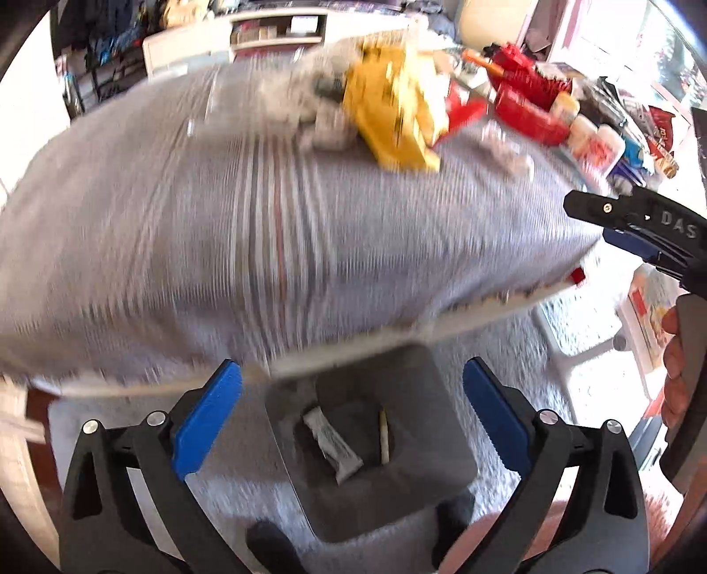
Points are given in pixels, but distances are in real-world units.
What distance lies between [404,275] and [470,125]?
26.5 cm

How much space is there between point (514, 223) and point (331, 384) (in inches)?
12.90

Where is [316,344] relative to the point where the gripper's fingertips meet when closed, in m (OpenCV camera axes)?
(-0.037, 0.023, 0.128)

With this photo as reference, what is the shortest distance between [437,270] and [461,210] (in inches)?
2.15

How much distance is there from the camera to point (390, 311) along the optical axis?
236 millimetres

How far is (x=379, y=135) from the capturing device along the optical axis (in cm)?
17.7

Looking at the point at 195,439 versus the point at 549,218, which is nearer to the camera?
the point at 195,439

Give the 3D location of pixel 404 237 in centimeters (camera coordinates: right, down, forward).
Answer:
(3.3, -3.1, 17.6)

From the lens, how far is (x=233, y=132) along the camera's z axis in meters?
0.219

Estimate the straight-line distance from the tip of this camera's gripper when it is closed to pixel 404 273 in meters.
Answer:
0.074

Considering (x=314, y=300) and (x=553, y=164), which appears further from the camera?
(x=553, y=164)

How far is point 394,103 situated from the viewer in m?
0.159

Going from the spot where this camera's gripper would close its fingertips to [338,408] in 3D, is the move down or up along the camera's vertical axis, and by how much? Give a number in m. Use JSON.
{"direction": "down", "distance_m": 0.156}

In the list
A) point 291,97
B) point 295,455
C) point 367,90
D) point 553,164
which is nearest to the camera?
point 367,90

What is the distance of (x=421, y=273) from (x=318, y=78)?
201mm

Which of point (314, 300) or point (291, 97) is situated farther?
point (291, 97)

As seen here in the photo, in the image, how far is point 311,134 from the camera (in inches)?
8.59

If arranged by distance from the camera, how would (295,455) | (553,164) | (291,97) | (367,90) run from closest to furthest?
(367,90)
(291,97)
(553,164)
(295,455)

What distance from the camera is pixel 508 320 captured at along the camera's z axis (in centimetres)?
60.0

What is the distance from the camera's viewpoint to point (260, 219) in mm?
168

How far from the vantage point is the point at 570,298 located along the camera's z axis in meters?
0.663

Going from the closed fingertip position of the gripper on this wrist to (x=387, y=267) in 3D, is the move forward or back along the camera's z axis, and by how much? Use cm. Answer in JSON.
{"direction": "forward", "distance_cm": 3.9}

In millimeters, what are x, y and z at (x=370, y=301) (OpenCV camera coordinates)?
(12, 13, 204)

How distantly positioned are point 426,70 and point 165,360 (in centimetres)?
32.9

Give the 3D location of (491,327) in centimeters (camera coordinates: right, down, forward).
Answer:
(32.7, 10.3, 58.3)

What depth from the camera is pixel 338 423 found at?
1.249 feet

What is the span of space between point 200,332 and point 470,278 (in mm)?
222
